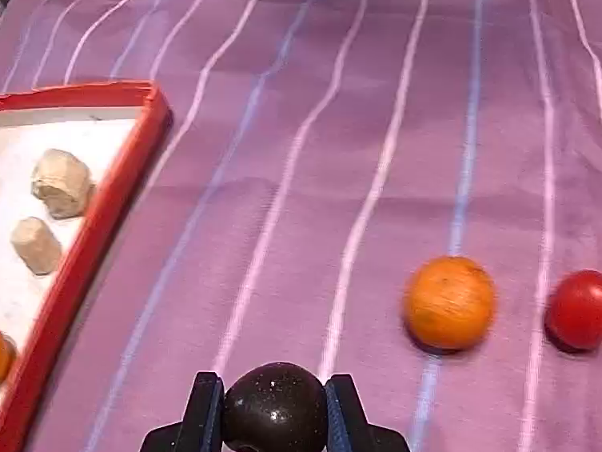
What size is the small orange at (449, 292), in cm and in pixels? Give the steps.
True span ~ 3.5 cm
Endpoints: (449, 256), (449, 350)
Span in pixels = 350 - 256 = 94 px
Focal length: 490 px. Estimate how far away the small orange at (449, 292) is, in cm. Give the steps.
Distance = focal length * true span / span in pixels = 490 * 3.5 / 94 = 18.2 cm
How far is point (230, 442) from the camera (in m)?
0.112
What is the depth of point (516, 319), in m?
0.185
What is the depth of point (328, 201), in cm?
23.7
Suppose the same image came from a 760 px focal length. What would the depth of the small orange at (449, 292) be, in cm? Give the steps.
Distance = focal length * true span / span in pixels = 760 * 3.5 / 94 = 28.3 cm
